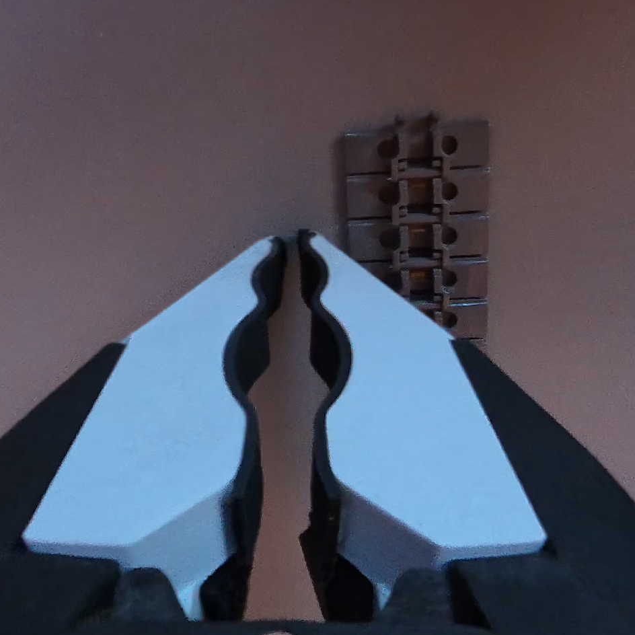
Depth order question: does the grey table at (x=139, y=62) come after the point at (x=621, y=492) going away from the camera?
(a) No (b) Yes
(b)
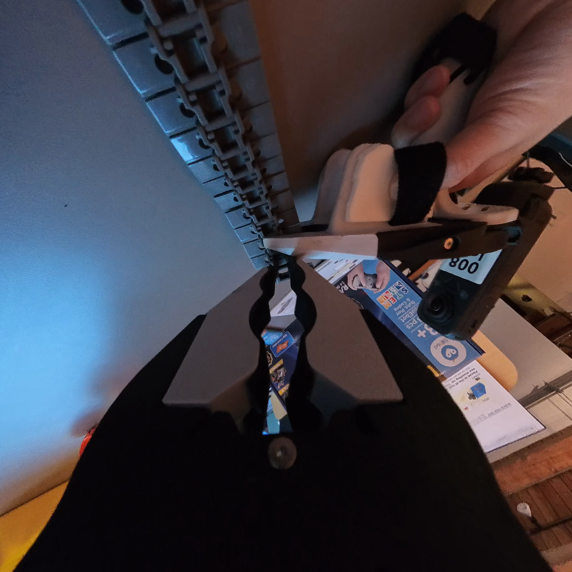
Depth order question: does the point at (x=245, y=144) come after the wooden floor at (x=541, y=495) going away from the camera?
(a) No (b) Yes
(a)
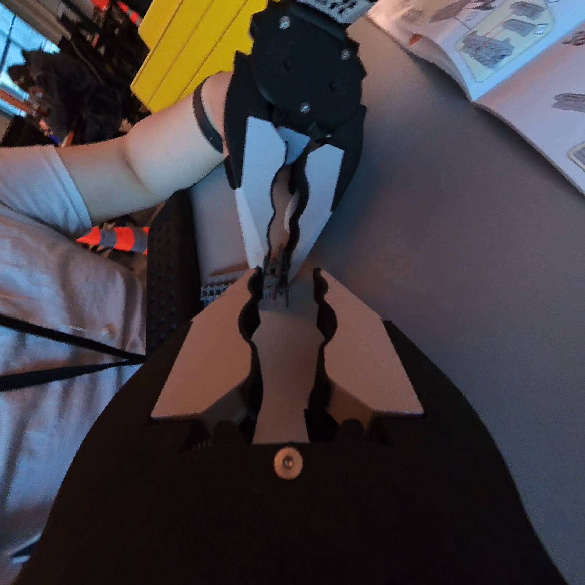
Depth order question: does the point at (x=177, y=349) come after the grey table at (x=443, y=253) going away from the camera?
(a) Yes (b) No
(b)
